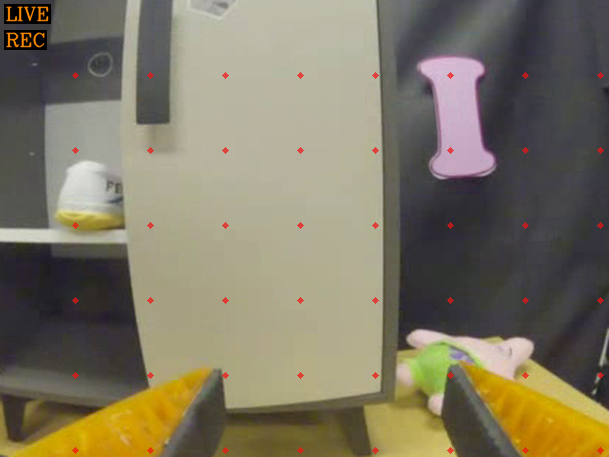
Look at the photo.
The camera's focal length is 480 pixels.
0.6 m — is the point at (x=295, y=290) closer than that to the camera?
yes

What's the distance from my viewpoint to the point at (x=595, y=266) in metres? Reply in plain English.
Depth: 1.032 m.

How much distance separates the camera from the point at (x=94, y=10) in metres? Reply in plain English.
It's roughly 0.677 m from the lens.

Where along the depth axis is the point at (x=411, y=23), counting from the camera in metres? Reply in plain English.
Around 0.933 m.

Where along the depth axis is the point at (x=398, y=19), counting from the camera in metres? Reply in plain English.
The depth is 0.929 m.

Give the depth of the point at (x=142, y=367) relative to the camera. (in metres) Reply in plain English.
Its depth is about 0.531 m.

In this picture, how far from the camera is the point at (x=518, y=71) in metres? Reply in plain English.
It's 0.965 m away.

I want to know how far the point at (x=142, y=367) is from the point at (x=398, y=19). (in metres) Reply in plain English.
My estimate is 0.923 m.

